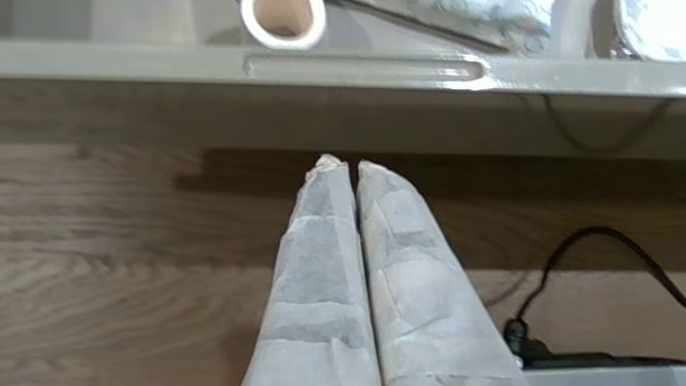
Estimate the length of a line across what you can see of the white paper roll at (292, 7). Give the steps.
Real size ≈ 5.7 cm
Opposite edges: (240, 7), (325, 7)
Size in the image = 325 - 240 = 85 px
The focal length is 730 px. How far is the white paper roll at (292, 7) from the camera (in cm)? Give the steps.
Depth = focal length · real size / size in the image = 730 · 5.7 / 85 = 49.0 cm
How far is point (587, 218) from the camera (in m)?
0.991
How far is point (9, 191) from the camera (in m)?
0.950
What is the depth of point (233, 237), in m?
0.962
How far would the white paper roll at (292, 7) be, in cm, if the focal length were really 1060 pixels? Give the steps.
Depth = focal length · real size / size in the image = 1060 · 5.7 / 85 = 71.1 cm
